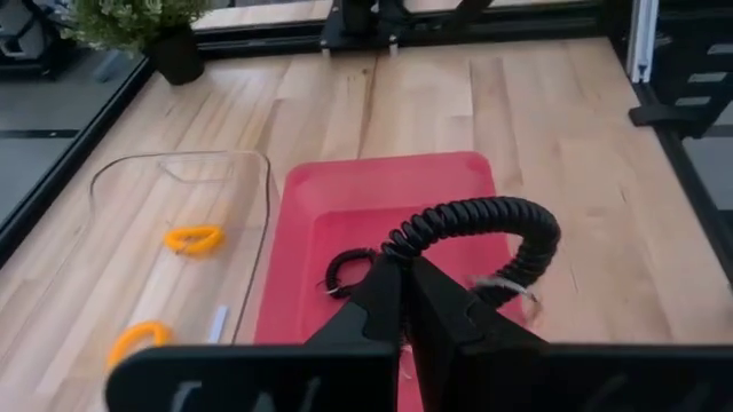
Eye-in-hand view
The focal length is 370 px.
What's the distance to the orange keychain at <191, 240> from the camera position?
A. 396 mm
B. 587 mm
A

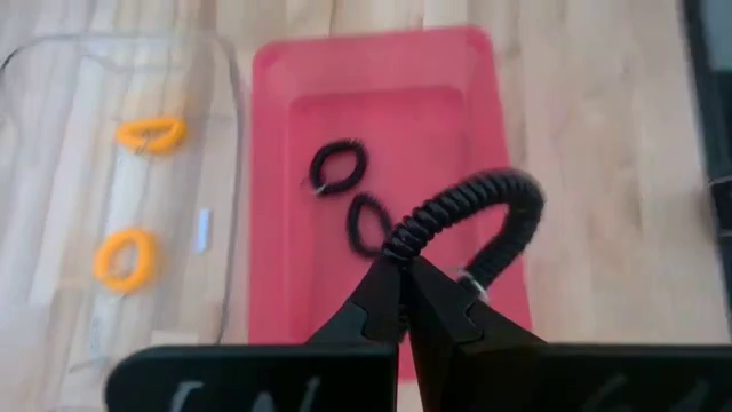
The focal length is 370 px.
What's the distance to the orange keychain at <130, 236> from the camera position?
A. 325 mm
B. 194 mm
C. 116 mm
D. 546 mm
A

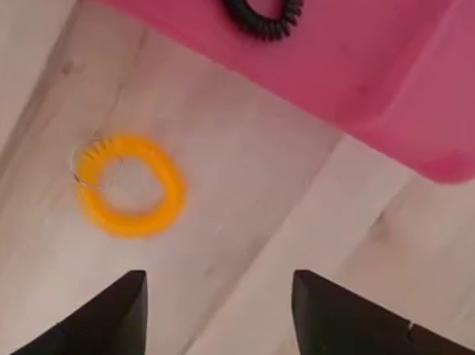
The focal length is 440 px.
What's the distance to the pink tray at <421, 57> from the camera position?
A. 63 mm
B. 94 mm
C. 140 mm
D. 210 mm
D

